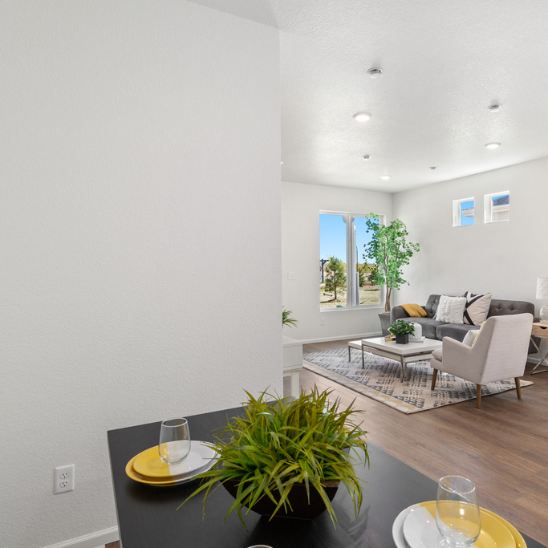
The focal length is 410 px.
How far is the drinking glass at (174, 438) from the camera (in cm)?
106.2
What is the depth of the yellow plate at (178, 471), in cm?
106.5
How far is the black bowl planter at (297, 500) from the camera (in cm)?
85.5
